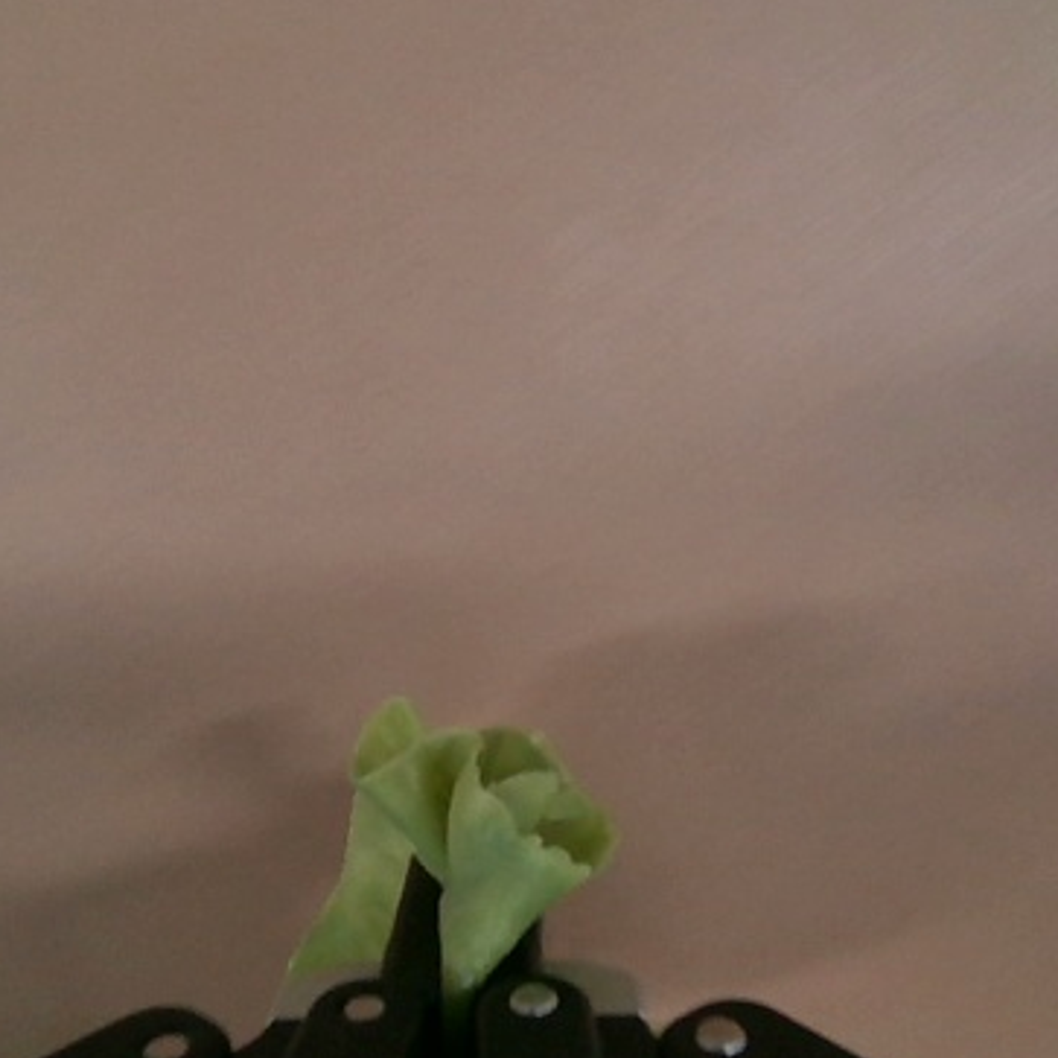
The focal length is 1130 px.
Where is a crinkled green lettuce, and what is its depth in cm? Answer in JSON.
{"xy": [482, 805], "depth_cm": 14.3}
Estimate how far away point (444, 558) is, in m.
0.23
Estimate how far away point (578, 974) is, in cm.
21.5
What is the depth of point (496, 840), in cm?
14.1
